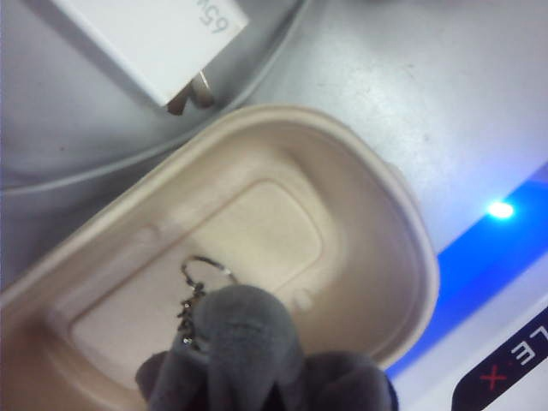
- For the log: distance between point 521,360 and the toy at 258,351? Reply in plain English.
- Roughly 0.198 m.
- I wonder if point 225,30 is further away from the camera than the toy at 258,351.
- Yes.
- Distance of point 110,101 from the lens? Reply in plain English.
- Its depth is about 0.159 m.
- Does the camera see point 260,319 from a shorter distance than point 302,326?
- Yes.
